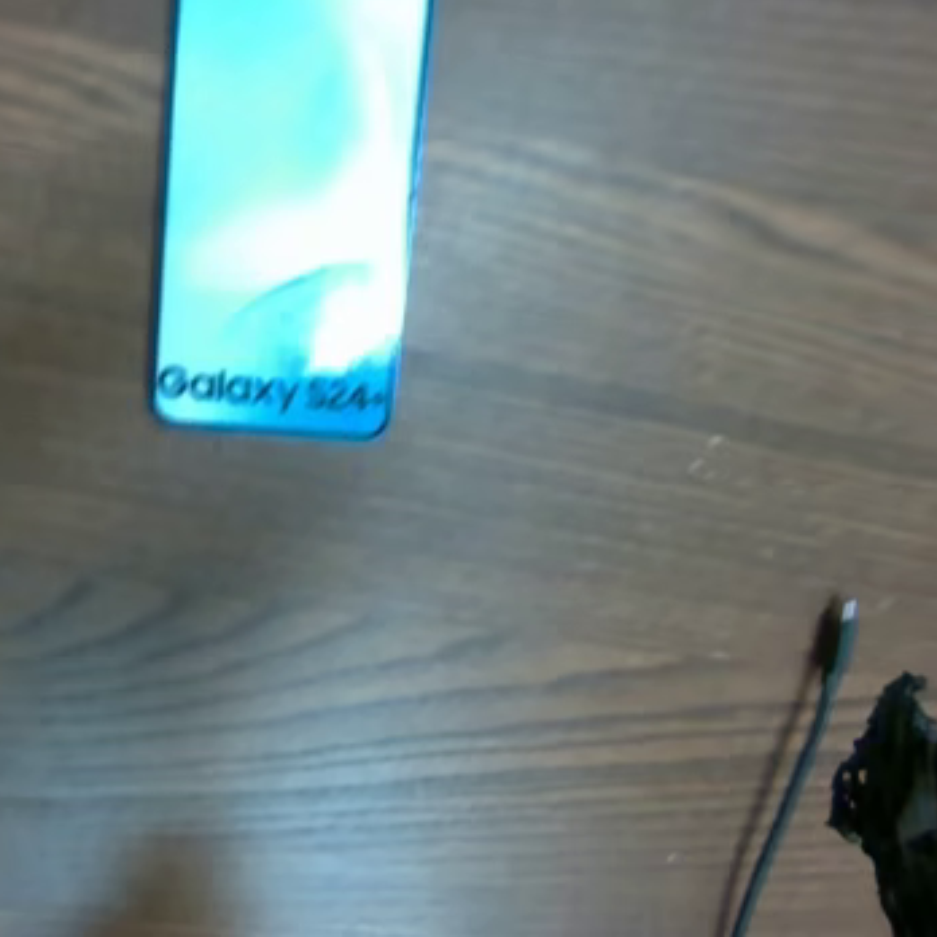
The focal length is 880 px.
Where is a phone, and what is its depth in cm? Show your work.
Pixel: (297, 57)
Opposite edges: (165, 186), (412, 206)
Span in the image = √((412 - 165)² + (206 - 186)²) = 248 px
Real span ≈ 7.3 cm
Distance from the camera = focal length · real span / span in the image = 880 · 7.3 / 248 = 25.9 cm
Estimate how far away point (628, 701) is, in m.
0.318
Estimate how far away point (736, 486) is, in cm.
30.8
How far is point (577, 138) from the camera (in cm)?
27.7
